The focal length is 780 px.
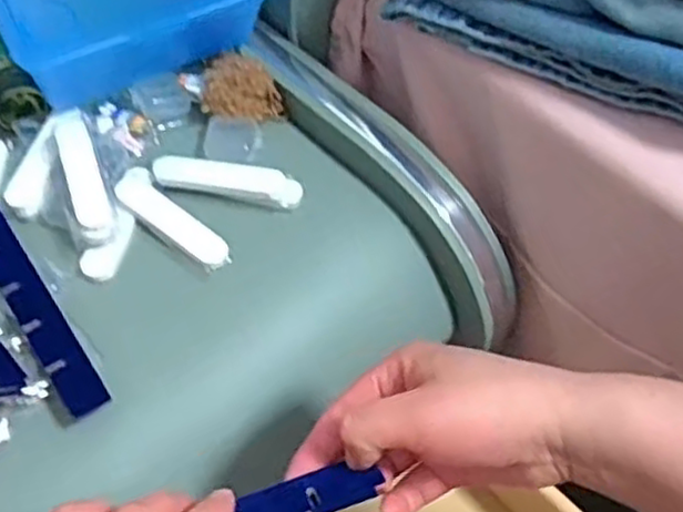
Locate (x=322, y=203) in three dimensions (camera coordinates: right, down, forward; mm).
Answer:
(-13, -35, 514)

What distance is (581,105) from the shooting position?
0.446 m

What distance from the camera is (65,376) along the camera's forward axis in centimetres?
41.4

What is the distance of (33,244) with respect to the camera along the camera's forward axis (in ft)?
1.583

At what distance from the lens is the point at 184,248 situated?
0.476m

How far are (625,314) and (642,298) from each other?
0.065ft

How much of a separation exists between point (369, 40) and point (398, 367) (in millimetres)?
281

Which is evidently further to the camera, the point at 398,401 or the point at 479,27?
the point at 479,27

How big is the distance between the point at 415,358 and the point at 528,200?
0.177m

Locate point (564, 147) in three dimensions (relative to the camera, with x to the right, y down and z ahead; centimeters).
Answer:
(12.9, -6.3, 45.1)

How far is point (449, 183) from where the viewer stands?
516 millimetres

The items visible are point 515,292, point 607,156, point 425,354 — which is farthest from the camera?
point 515,292

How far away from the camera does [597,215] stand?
464mm

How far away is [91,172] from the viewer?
482 millimetres

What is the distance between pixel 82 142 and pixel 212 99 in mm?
91

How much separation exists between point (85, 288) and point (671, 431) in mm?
329

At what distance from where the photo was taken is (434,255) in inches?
20.43

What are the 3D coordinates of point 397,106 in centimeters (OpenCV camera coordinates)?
(4.1, -10.8, 56.5)

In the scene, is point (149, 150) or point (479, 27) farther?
point (149, 150)

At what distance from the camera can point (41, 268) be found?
18.06 inches

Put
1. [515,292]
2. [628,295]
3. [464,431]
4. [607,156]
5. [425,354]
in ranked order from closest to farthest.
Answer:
[464,431]
[425,354]
[607,156]
[628,295]
[515,292]

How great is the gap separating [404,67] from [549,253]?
159 mm

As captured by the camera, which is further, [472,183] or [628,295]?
[472,183]
